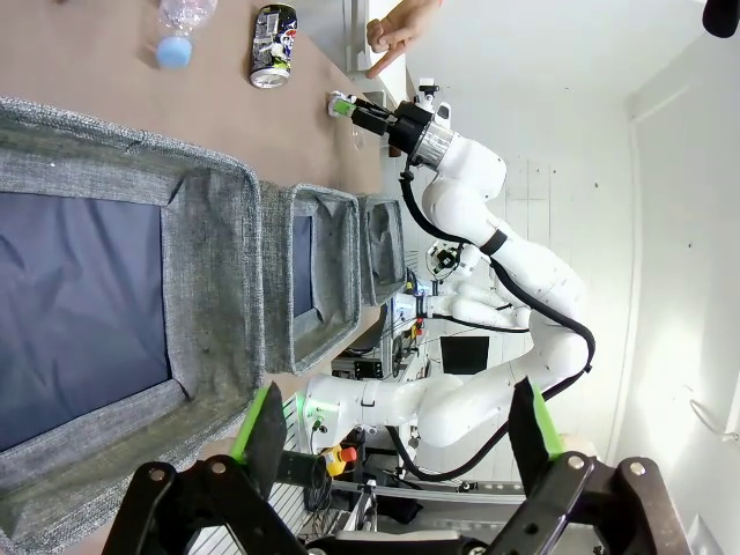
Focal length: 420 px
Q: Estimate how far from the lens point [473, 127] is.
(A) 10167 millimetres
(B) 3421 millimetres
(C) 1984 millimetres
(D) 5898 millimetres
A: B
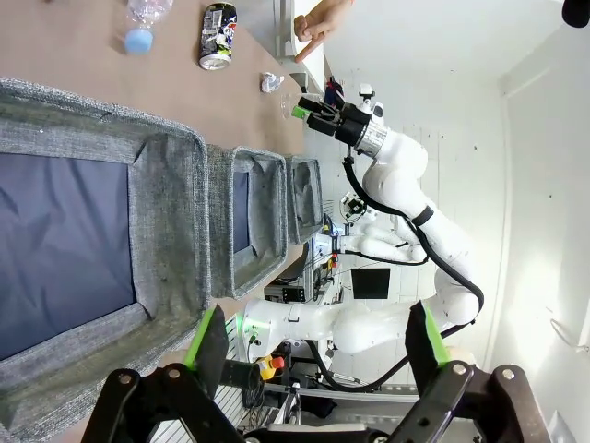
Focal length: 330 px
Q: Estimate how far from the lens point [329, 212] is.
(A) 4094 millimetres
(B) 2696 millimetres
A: B
